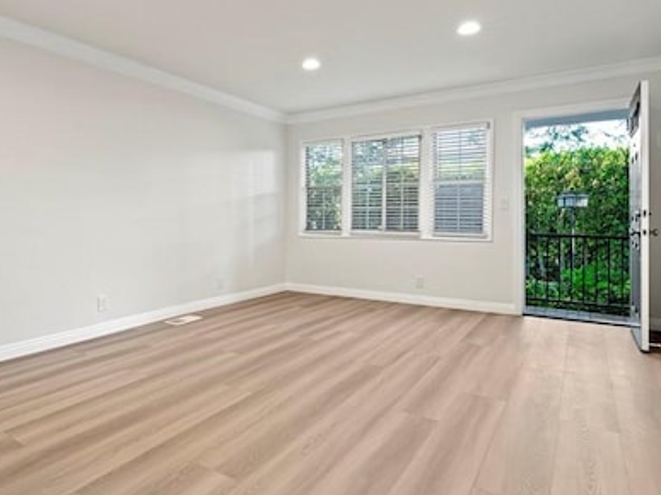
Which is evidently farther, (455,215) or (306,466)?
(455,215)

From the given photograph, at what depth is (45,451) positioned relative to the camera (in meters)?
1.96

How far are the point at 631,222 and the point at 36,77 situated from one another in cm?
534

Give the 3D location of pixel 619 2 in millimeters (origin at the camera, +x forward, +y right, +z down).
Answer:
(3178, 1943, -1693)

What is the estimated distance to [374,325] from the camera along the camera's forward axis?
452 centimetres

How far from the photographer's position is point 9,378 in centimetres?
277

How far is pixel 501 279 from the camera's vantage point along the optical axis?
5.14 meters

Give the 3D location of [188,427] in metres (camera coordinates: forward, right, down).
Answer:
(2.25, -0.74, 0.91)

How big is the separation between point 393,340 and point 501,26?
2.67m

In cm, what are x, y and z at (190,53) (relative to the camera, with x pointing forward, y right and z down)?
(377, -129, -178)

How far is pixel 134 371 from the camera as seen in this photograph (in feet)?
9.81

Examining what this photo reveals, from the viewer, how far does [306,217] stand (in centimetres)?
640

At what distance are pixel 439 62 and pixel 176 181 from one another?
2904 millimetres

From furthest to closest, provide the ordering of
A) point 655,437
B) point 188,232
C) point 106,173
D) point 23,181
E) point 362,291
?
point 362,291 > point 188,232 > point 106,173 > point 23,181 > point 655,437

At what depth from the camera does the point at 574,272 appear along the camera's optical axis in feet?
20.6

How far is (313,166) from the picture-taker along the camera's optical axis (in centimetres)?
634

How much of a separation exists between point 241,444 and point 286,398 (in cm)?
57

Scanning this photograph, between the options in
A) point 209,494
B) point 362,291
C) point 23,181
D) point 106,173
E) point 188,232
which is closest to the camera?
point 209,494

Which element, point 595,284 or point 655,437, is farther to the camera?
point 595,284

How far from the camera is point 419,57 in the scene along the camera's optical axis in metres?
4.11

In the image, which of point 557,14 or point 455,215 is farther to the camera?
point 455,215

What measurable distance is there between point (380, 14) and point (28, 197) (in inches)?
119

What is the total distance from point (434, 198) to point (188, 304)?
3.14m
